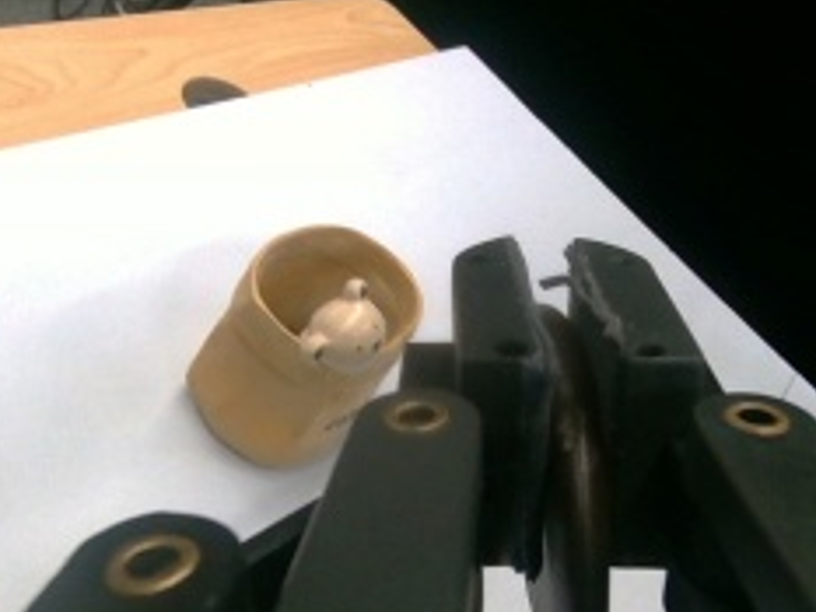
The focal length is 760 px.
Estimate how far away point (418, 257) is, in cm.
46.6
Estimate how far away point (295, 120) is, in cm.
47.8
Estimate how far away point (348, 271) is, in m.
0.34
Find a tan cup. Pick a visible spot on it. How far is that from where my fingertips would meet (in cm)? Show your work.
Where the fingertips would meet: pixel (527, 345), depth ≈ 10.8 cm
Tan cup: pixel (278, 403), depth ≈ 30.2 cm
Ahead = object depth - fingertip depth = 30.2 - 10.8 = 19.4 cm
Right of the fingertips ≈ -9.0 cm
Down from the fingertips ≈ 1.5 cm
Total distance = √(ahead² + right² + down²) = √(19.4² + (-9.0)² + 1.5²) = 21.4 cm
